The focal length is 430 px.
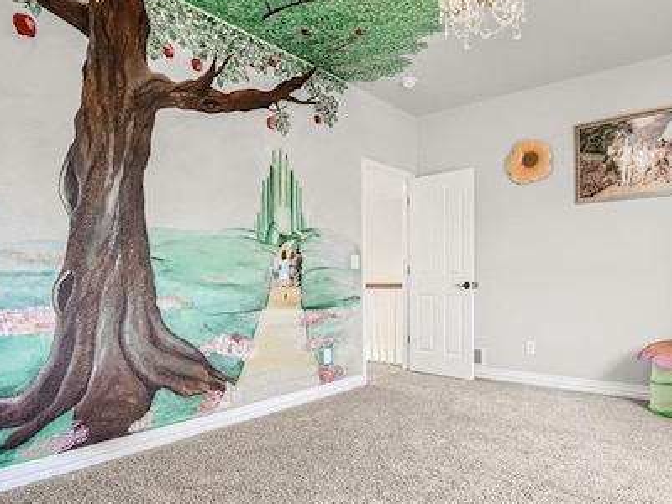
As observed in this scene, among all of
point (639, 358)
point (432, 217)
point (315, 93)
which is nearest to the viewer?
point (639, 358)

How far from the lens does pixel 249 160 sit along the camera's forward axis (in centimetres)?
321

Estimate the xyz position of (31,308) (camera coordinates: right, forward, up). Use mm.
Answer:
(-1450, 2280, -283)

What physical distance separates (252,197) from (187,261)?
67 centimetres

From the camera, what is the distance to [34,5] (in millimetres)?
2388

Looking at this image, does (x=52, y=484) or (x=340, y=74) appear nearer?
(x=52, y=484)

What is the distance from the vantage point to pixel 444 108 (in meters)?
4.41

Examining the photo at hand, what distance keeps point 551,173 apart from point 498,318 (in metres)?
1.41

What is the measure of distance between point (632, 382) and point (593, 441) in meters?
1.21

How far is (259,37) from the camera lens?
10.8ft

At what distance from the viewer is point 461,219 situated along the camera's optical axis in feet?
13.8

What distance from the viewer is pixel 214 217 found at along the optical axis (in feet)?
9.86

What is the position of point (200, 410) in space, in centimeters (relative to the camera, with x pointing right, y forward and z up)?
(-85, 285, -103)

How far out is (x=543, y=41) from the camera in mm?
3066

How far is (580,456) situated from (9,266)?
3004mm

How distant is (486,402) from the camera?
318 cm

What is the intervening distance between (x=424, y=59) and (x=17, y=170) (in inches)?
107

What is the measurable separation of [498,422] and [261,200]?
2.27 meters

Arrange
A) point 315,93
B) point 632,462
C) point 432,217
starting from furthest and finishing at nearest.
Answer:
1. point 432,217
2. point 315,93
3. point 632,462

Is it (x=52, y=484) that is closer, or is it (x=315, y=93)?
(x=52, y=484)

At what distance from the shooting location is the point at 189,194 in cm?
290

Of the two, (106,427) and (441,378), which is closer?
(106,427)

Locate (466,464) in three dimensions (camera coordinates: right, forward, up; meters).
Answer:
(0.67, 2.08, -1.09)
